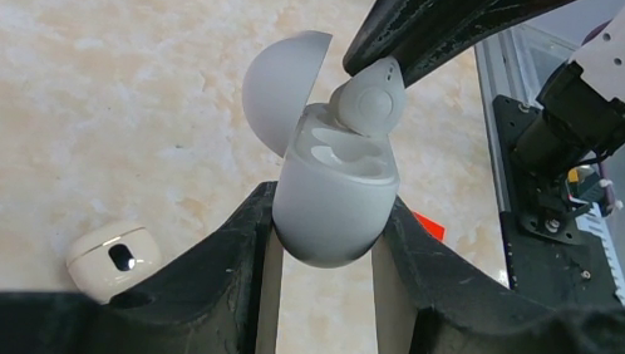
Operator: Work out how far pixel (412, 180) is from the camera's viewpoint. Measure in millimeters.
Robot: 514
Operator: Estimate how far from the lens pixel (333, 10) is. Measure in millimeters.
Robot: 646
Operator: Is pixel (202, 77) out past 910 millimeters from the camera? Return a boolean.
Robot: False
